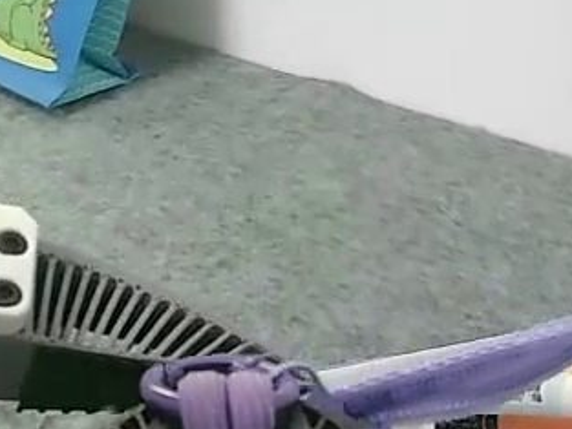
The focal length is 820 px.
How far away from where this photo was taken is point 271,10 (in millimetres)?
599

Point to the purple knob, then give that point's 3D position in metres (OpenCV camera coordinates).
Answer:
(229, 406), at (-0.008, 0.027, 0.116)

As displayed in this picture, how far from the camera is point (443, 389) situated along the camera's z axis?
0.13 m

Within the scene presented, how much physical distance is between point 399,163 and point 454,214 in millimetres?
61

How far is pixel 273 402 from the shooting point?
11.7 centimetres

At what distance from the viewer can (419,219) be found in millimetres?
459

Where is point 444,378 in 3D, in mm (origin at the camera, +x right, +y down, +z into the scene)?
(25, 26, 129)

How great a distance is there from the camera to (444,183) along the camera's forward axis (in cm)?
49.1

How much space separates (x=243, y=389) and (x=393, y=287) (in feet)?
0.98

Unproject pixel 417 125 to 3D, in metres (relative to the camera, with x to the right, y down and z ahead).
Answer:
(0.087, -0.059, 0.551)

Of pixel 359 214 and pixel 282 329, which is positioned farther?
pixel 359 214

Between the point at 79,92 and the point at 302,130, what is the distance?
0.513 feet

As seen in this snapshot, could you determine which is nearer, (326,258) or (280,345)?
(280,345)

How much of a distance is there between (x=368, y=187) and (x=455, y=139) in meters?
0.08

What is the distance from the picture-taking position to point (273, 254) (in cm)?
43.3

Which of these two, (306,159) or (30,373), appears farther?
(306,159)

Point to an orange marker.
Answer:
[565, 428]

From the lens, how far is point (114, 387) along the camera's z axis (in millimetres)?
151

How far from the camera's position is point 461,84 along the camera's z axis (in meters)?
0.54
